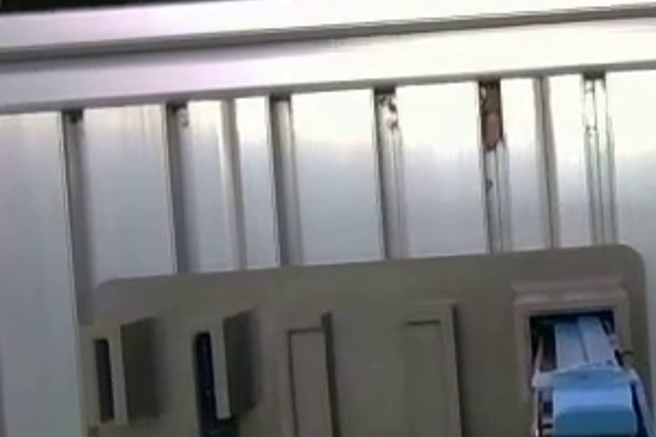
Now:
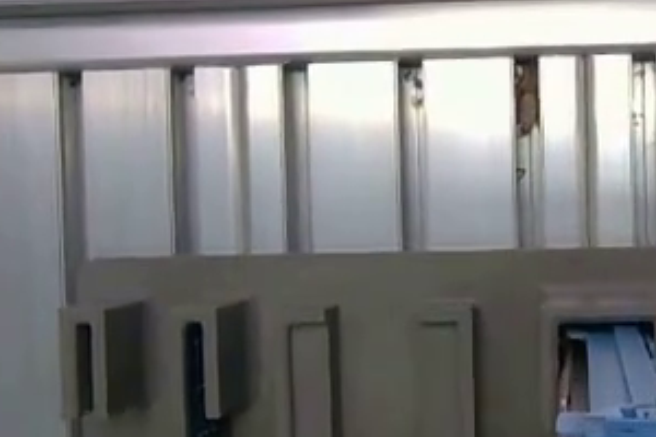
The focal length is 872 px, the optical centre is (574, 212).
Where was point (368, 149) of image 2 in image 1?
[350, 169]
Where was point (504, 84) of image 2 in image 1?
[470, 105]
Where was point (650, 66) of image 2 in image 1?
[599, 84]
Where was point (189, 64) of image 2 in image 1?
[182, 99]
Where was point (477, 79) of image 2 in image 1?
[446, 103]
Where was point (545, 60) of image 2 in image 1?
[506, 82]
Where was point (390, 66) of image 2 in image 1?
[366, 93]
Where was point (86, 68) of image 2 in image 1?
[87, 106]
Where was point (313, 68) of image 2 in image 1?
[296, 98]
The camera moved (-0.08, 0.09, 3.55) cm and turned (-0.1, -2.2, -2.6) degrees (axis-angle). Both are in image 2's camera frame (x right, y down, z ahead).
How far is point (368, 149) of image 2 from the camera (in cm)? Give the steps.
In image 1: (350, 169)
Lens distortion: small
With the camera's turn undone = (350, 169) rotated by (0.1, 2.2, 2.6) degrees = (388, 159)
Shift in x = 388 - 368 = 20 px
Pixels from centre = 388 - 574 = -186 px
Depth = (focal length * move right - pixels from centre * move ahead) / shift = (872 * (-0.08) - (-186) * 3.55) / 20 = (-69.76 - (-660.3)) / 20 = 590.54 / 20 = 29.5 cm
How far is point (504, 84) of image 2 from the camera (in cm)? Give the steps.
In image 1: (470, 105)
Lens distortion: small
With the camera's turn undone = (470, 105) rotated by (0.1, 2.2, 2.6) degrees = (509, 100)
Shift in y = 100 - 84 = 16 px
Pixels from centre = 100 - 212 = -112 px
Depth = (focal length * move down - pixels from centre * move ahead) / shift = (872 * 0.09 - (-112) * 3.55) / 16 = (78.48 - (-397.6)) / 16 = 476.08 / 16 = 29.8 cm
